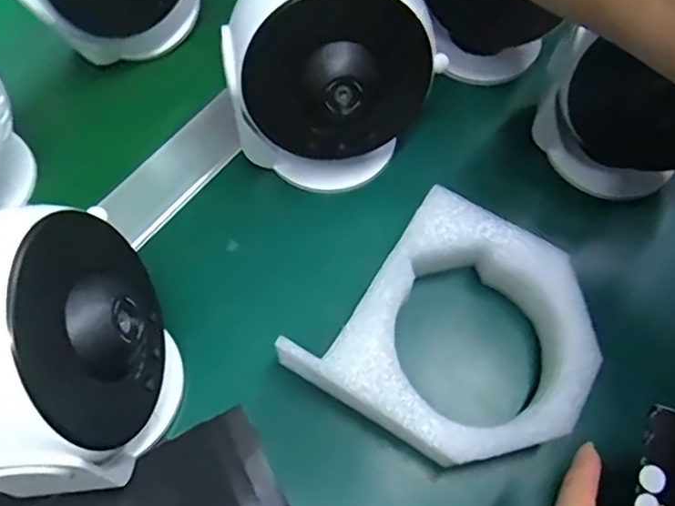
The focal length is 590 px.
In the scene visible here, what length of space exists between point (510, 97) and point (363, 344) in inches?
8.31

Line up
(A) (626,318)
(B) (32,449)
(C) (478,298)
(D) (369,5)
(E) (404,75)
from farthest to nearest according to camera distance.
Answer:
(A) (626,318) → (C) (478,298) → (E) (404,75) → (D) (369,5) → (B) (32,449)

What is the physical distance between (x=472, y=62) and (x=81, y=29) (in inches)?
9.65

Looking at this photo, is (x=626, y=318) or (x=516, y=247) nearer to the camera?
(x=516, y=247)

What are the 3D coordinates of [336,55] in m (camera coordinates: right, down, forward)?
(0.000, -0.097, 0.287)

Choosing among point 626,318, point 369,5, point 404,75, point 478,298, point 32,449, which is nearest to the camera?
point 32,449

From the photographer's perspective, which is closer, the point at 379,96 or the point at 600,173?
the point at 379,96

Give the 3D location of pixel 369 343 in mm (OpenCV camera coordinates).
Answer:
(16, 44, 287)

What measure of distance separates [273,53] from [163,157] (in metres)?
0.16

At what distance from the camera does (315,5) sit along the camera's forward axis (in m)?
0.27

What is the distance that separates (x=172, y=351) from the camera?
1.036 feet

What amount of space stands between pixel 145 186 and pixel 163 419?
0.583 feet

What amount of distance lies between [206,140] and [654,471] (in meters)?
0.33

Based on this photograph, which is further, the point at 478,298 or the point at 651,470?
the point at 478,298

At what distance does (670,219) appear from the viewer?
360mm

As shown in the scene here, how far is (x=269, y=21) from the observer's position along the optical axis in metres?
0.27

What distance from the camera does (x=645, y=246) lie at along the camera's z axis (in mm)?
371

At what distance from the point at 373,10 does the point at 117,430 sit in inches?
8.51

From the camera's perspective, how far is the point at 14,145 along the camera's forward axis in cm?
37.1

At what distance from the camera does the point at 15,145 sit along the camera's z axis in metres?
0.37

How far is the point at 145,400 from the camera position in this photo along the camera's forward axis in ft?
0.85

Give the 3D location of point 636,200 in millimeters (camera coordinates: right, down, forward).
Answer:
(188, -33, 364)

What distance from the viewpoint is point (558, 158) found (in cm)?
36.8
